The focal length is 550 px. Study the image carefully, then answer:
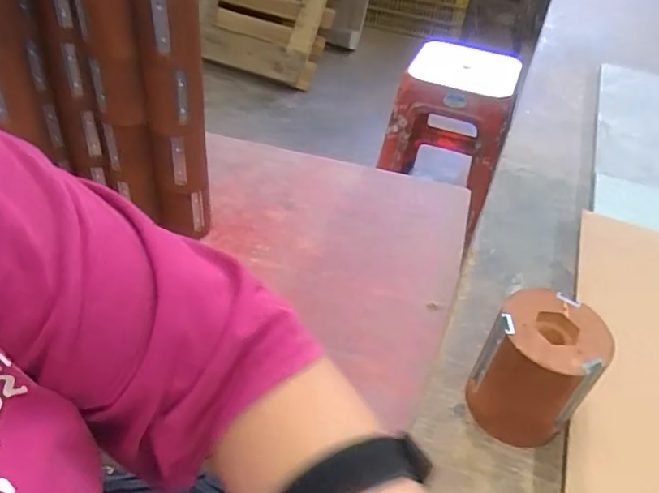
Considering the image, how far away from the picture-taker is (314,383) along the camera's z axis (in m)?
0.239

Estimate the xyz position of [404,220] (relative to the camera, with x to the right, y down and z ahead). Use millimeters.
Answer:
(137, -48, 1009)

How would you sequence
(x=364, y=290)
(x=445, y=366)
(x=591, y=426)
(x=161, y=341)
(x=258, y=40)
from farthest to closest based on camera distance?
(x=258, y=40), (x=364, y=290), (x=445, y=366), (x=591, y=426), (x=161, y=341)

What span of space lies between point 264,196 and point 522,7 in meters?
2.052

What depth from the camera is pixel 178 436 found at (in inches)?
9.52

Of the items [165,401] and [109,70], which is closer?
[165,401]

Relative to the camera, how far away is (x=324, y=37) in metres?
2.476

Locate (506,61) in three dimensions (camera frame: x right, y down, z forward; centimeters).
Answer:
(49.5, -51.8, 154.7)

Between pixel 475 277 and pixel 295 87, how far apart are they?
5.988ft

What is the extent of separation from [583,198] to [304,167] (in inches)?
21.37

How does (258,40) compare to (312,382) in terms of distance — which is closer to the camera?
(312,382)

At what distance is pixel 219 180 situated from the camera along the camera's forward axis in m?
1.040

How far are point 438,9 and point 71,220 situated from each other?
274.4 cm

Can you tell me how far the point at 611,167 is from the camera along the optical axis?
71.8 cm

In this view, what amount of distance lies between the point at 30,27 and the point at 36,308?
28.60 inches

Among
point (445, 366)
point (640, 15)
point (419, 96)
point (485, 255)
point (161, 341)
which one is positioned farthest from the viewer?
point (419, 96)

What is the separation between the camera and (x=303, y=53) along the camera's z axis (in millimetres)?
2242

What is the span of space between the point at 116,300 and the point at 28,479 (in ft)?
0.224

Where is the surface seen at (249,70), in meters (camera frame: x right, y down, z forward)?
(-0.332, -0.730, 2.302)

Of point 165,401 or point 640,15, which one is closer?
point 165,401

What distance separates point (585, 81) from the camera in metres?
0.902

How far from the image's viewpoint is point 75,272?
199 millimetres

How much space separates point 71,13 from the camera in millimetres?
738
